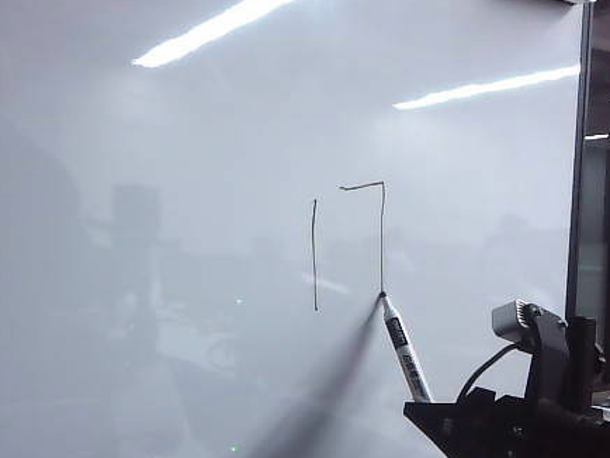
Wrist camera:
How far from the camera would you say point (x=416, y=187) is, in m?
Roughly 0.639 m.

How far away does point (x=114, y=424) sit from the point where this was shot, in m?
Roughly 0.482 m.

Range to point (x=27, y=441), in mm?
It's 447 mm away.

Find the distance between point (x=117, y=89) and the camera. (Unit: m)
Roughly 0.478 m.

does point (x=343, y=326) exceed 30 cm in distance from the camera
Yes.

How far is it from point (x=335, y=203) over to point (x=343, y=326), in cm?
Around 11.7 cm, point to point.

